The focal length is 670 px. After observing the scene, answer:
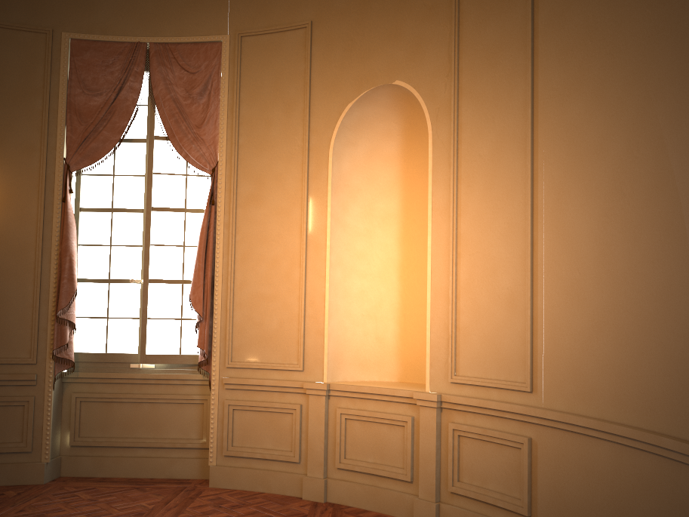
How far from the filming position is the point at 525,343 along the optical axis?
389 cm

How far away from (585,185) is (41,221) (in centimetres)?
435

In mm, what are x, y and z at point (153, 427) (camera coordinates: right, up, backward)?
(-1638, -1454, -5779)

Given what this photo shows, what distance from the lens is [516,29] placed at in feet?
13.6

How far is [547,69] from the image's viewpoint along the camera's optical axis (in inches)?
153

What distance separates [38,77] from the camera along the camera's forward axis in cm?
579

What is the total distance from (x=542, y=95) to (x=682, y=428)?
80.8 inches

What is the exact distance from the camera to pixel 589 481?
11.0 feet

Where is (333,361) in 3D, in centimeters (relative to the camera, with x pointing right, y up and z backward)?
(-8, -80, -520)

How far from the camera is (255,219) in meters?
5.55

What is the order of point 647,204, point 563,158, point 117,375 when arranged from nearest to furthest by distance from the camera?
point 647,204 → point 563,158 → point 117,375

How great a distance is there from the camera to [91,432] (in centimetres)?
580

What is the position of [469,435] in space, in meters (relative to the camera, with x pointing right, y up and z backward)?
(0.80, -1.13, -4.22)

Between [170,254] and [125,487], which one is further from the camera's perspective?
[170,254]

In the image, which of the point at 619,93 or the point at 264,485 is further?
the point at 264,485

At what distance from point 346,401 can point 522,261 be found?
183 cm

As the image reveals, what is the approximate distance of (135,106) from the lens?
19.3 feet

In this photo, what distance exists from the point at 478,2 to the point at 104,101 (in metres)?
3.22

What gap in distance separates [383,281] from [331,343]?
661mm

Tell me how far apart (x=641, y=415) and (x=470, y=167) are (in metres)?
2.00

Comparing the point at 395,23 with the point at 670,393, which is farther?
the point at 395,23

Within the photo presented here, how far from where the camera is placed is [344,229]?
5.35m

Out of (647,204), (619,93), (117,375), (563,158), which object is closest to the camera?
(647,204)
